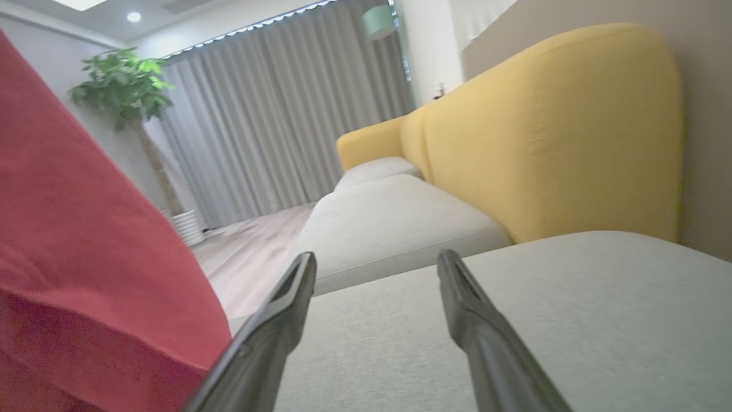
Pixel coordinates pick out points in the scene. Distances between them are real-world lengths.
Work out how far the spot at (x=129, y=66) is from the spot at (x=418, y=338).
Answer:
363 centimetres
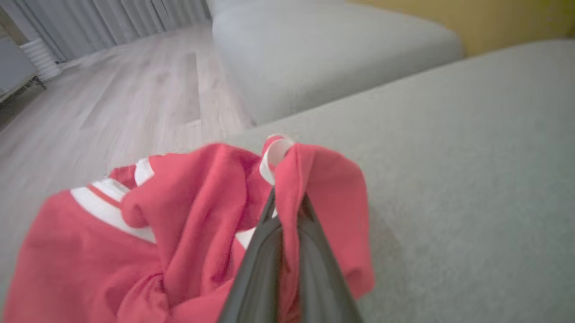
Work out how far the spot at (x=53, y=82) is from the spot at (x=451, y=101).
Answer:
315 centimetres
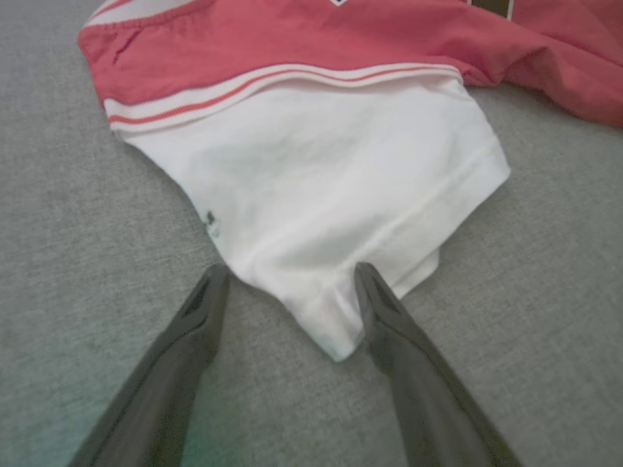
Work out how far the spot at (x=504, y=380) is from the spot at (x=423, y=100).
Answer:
12 centimetres
